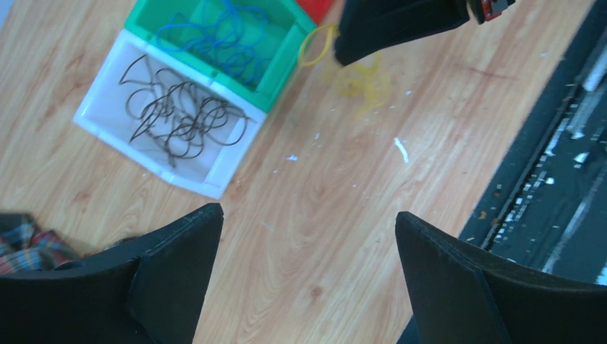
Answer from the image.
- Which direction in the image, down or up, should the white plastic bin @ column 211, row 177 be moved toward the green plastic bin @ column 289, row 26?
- Up.
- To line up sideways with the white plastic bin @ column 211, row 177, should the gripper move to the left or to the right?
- Left.
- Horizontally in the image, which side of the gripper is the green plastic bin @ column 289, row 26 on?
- Left.
